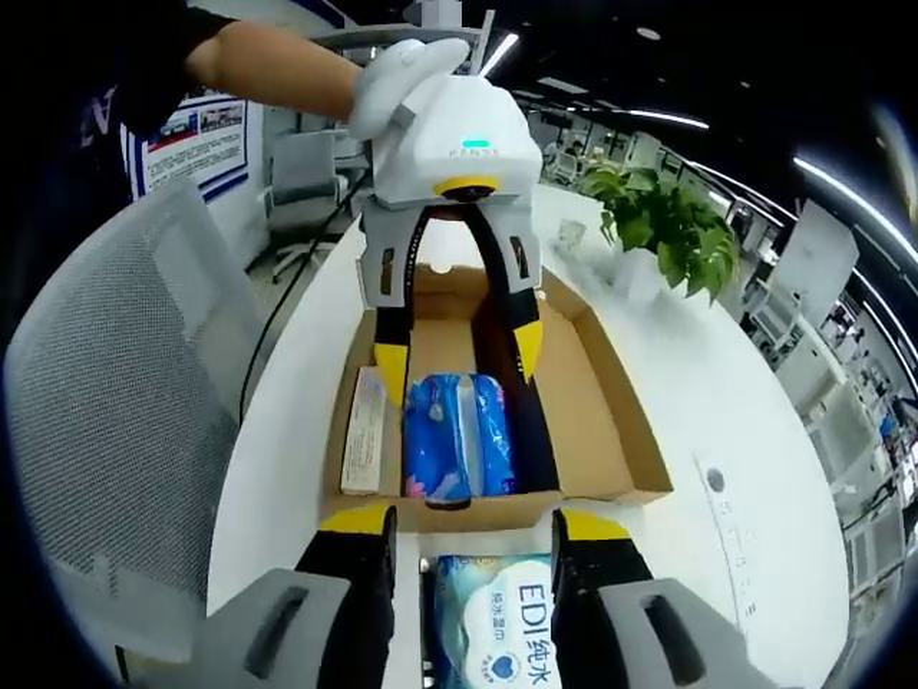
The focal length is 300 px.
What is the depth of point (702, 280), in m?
0.479
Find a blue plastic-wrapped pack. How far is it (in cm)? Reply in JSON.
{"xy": [456, 441], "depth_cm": 23.8}
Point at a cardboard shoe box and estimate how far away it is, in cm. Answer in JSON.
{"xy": [581, 434], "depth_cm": 31.1}
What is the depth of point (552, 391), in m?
0.344
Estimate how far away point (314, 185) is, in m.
1.614
